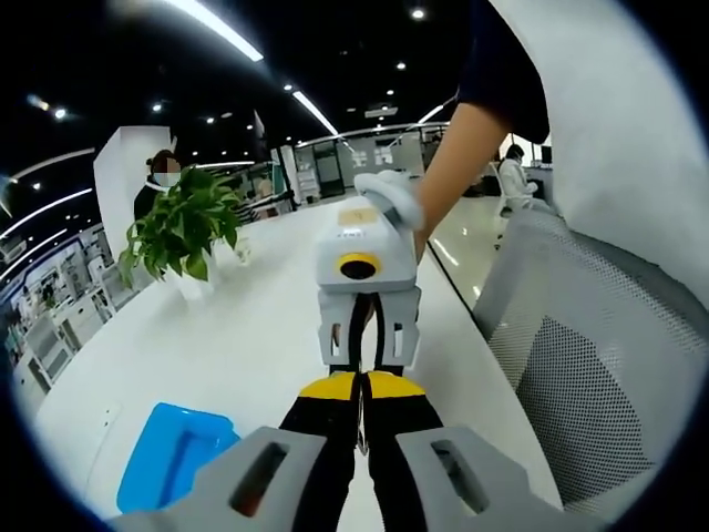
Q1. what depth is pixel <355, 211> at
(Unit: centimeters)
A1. 15.1 centimetres

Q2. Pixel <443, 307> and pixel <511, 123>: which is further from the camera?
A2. pixel <443, 307>

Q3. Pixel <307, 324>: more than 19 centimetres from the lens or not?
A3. yes

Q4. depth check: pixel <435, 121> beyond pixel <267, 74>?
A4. yes

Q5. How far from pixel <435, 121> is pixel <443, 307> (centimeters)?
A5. 623.4 centimetres

